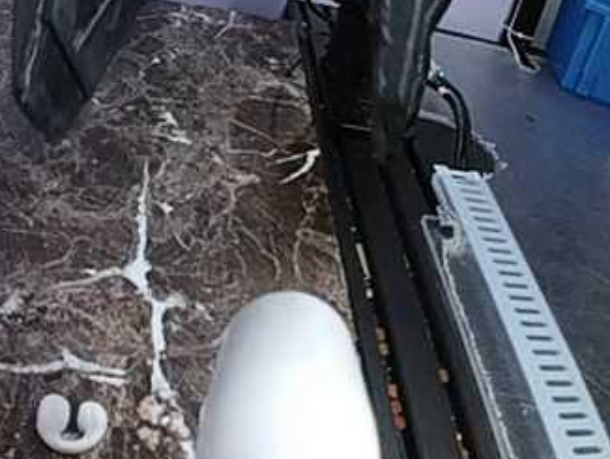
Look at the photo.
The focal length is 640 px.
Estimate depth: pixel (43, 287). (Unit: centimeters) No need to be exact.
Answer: 29 centimeters
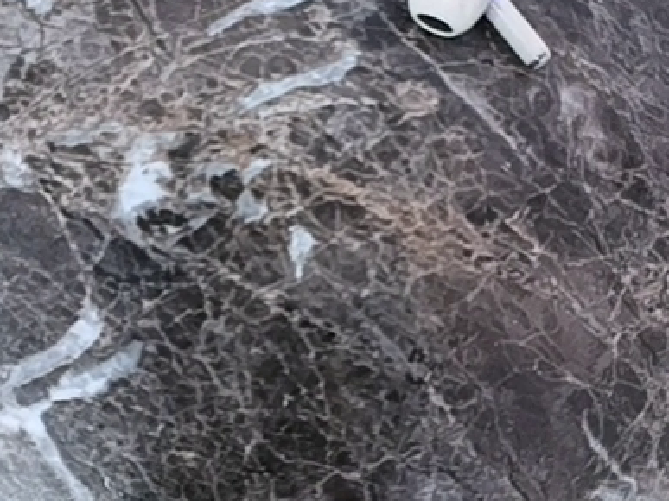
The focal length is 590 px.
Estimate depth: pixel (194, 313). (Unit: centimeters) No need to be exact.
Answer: 10 centimeters
